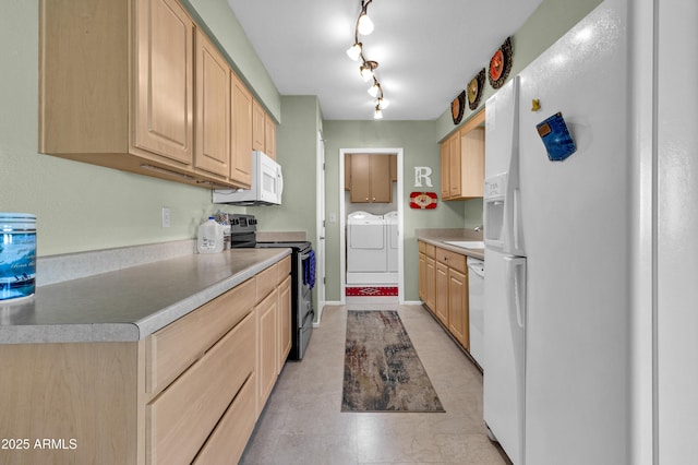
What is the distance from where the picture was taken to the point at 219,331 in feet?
3.84

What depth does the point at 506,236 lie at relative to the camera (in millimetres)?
1425

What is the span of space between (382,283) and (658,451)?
17.3 ft

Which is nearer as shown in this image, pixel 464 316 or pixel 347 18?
pixel 347 18

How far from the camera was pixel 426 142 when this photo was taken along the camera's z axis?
4469 mm

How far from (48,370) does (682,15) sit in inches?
64.1

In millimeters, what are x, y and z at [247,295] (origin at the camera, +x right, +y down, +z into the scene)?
(-459, 282, 1506)

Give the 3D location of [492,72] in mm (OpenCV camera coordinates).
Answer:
(1179, -1314, 2750)

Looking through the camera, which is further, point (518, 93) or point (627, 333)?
point (518, 93)

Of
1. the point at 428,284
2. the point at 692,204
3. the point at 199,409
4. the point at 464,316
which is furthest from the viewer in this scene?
the point at 428,284

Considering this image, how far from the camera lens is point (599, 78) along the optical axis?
94 centimetres

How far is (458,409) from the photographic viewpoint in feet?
6.49

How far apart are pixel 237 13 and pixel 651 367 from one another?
2681 millimetres

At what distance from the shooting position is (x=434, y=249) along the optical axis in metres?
3.62

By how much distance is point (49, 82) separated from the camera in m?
1.17

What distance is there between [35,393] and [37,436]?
3.5 inches

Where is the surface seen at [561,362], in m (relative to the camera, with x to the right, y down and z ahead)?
(0.70, 0.43, 1.11)

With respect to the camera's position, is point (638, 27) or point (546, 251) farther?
point (546, 251)

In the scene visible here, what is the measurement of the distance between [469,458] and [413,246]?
10.1 ft

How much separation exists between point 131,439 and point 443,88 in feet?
11.9

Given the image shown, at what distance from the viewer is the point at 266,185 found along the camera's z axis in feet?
9.18

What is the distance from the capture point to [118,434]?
2.35 ft

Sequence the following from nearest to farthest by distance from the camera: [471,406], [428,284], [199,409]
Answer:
[199,409] < [471,406] < [428,284]
